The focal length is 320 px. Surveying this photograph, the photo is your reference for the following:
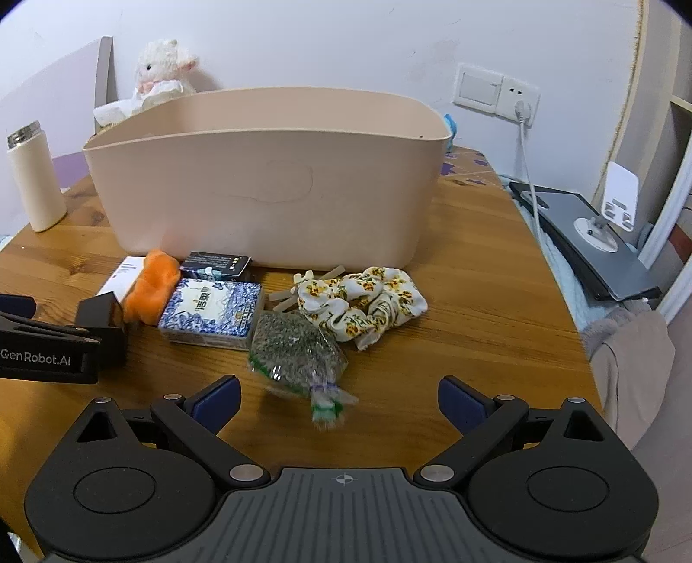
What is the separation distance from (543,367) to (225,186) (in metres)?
0.261

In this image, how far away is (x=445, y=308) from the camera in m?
0.244

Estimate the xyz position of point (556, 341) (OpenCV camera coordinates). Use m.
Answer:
(0.180, 0.031, 0.227)

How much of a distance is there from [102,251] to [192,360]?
197mm

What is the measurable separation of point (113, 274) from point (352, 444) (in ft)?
0.770

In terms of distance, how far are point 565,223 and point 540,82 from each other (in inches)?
11.76

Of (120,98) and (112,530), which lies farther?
(120,98)

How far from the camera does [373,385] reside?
7.62 inches

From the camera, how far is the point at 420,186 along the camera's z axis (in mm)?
197

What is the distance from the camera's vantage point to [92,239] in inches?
11.40

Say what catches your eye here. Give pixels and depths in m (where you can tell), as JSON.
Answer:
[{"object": "dark card box", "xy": [216, 265], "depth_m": 0.227}, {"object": "grey stand", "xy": [596, 229], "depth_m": 0.445}, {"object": "cream thermos", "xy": [34, 182]}, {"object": "blue-and-white box", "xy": [212, 312], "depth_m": 0.197}, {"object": "beige plastic bin", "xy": [259, 186], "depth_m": 0.192}, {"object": "floral scrunchie", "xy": [363, 303], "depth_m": 0.210}]

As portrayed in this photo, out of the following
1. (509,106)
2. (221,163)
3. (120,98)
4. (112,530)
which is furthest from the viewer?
(120,98)

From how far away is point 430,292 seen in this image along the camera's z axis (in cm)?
25.6

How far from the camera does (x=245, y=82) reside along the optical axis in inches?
21.23

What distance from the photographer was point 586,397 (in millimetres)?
188

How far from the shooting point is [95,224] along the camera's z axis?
0.312 metres

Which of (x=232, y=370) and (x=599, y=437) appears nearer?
(x=599, y=437)

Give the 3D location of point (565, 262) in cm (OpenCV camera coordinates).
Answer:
(35.8, -6.7, 42.4)
